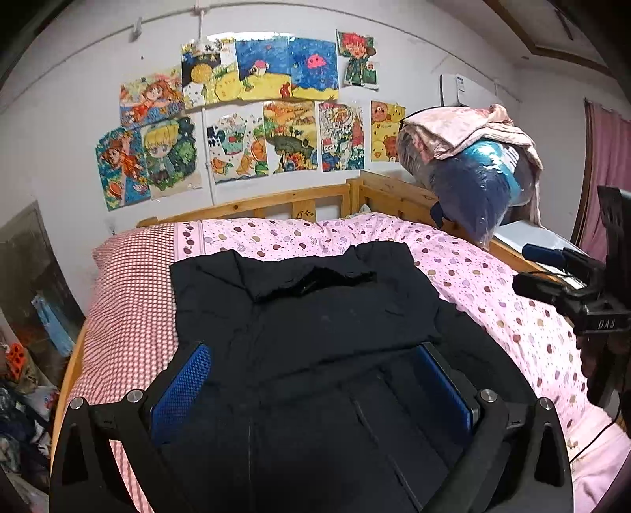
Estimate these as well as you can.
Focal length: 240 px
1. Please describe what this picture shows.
A dark garment lies spread out on a bed with patterned pink bedding, with colourful drawings on the wall behind it and black gripper parts in the foreground.
2. Which lies at the greater depth: the pink dotted quilt at column 492, row 299 or the wooden headboard at column 275, row 203?
the wooden headboard
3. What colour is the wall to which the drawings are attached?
The wall is white.
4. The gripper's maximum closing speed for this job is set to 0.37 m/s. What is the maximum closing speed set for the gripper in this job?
The maximum closing speed is 0.37 m/s.
5. Determine the distance from the red checked pillow at column 130, row 284 to the large black jacket at column 315, row 315. [centimeters]
34.8 centimetres
6. camera to the spot at column 295, row 99 distance pls
[centimeters]
89.1 centimetres
7. The spot at column 265, row 404 — depth in centimeters?
23.8 centimetres
